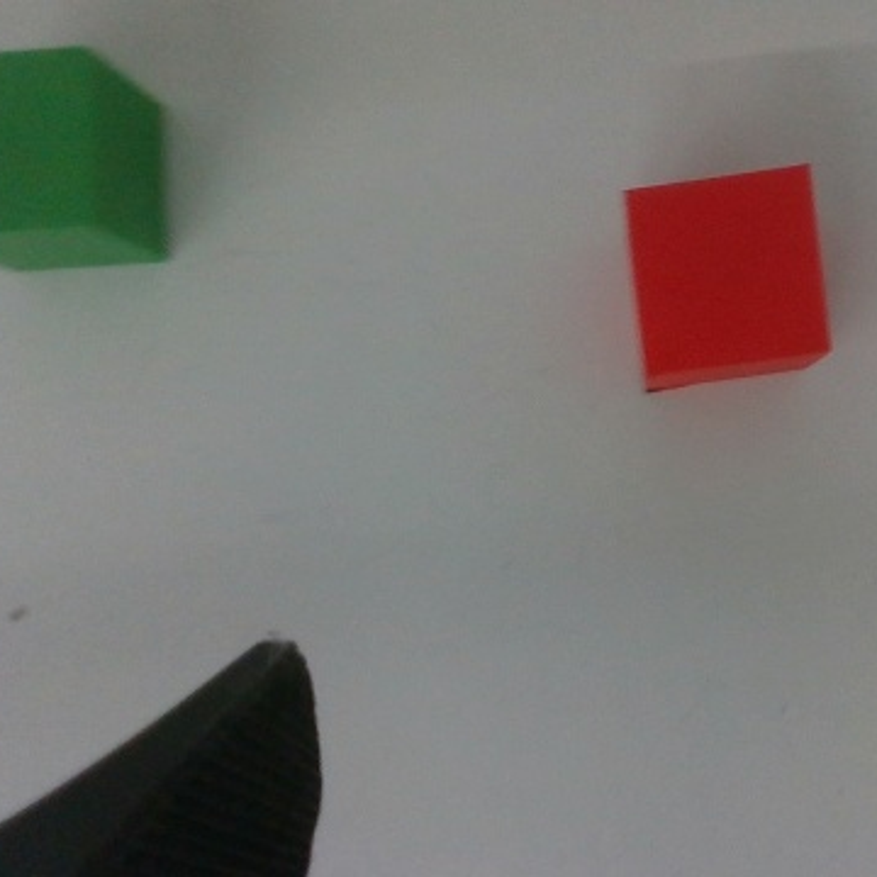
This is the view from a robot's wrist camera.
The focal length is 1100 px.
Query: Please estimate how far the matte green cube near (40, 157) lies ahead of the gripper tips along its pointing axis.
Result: 20.2 cm
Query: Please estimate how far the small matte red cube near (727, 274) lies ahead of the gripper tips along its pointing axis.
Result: 18.6 cm
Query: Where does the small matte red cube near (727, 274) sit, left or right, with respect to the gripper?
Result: Right
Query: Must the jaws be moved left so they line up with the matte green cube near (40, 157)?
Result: Yes
